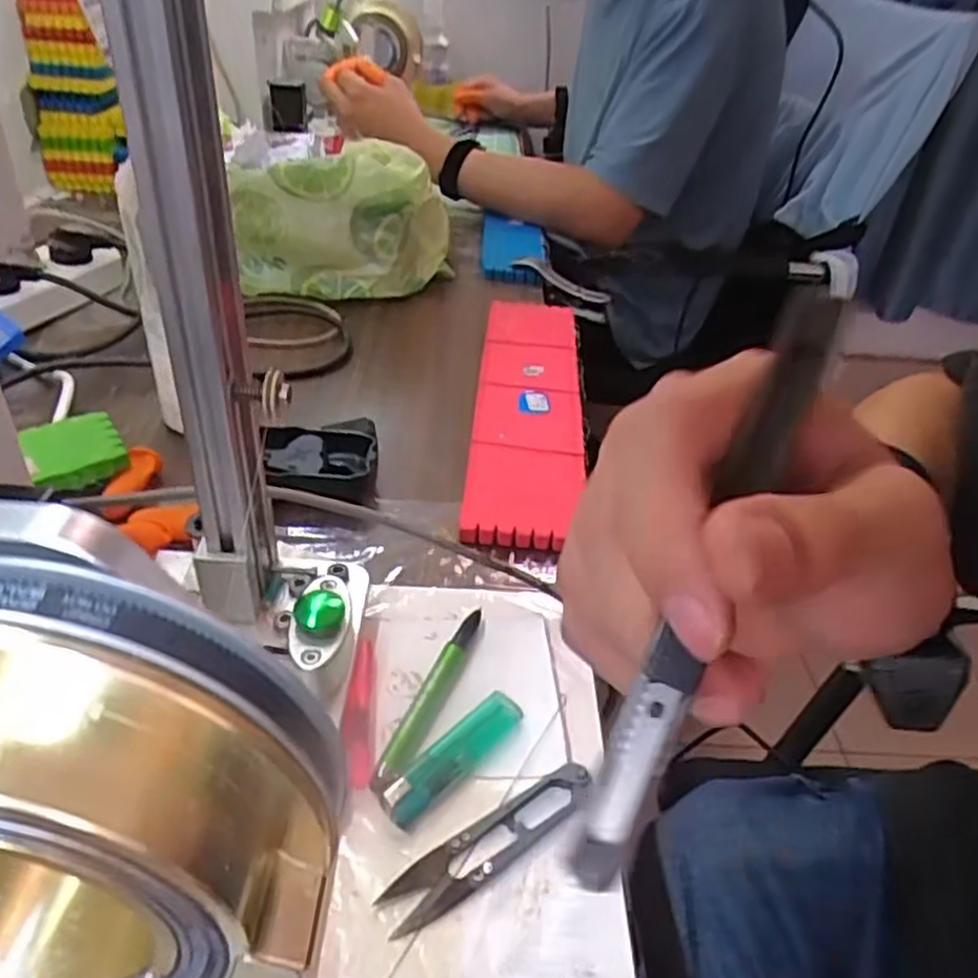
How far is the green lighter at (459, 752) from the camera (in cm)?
35.3
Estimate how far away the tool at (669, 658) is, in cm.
15.4
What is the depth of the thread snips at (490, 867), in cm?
32.2
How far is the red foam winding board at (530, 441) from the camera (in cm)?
62.3
